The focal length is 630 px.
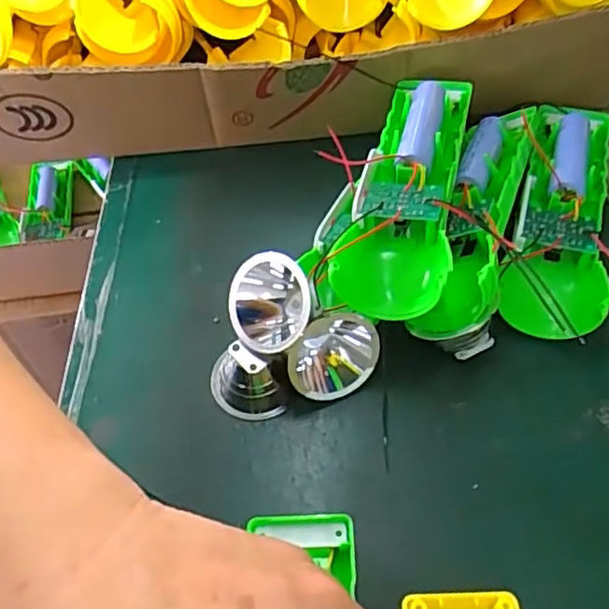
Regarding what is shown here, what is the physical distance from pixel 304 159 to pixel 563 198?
154mm

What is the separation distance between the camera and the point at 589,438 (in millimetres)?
283

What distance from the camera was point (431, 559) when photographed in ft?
0.850

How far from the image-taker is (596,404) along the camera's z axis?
11.46 inches

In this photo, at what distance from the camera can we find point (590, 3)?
0.360 meters

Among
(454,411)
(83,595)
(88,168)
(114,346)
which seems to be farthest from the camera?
(88,168)

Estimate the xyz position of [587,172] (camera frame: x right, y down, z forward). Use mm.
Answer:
(152, -71, 340)

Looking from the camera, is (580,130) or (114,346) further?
(580,130)

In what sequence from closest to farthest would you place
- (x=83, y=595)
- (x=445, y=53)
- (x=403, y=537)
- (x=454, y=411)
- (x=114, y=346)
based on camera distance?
(x=83, y=595) → (x=403, y=537) → (x=454, y=411) → (x=114, y=346) → (x=445, y=53)

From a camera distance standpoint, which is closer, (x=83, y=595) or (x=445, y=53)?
(x=83, y=595)

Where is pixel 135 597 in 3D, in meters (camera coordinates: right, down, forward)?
(-0.039, 0.068, 0.147)

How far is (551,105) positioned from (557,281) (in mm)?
137

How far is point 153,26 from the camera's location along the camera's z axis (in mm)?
367

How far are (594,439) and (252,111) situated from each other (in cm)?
25.9

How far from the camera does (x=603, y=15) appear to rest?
1.156ft

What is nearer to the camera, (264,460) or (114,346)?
(264,460)

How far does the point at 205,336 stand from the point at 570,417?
18.0cm

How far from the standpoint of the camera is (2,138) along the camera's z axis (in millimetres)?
388

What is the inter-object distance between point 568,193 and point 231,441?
21.4cm

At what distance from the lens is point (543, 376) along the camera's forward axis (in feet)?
0.986

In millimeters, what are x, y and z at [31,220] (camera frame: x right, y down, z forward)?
(-269, -82, 623)

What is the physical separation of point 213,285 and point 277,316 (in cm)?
6.9

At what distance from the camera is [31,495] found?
0.155 m
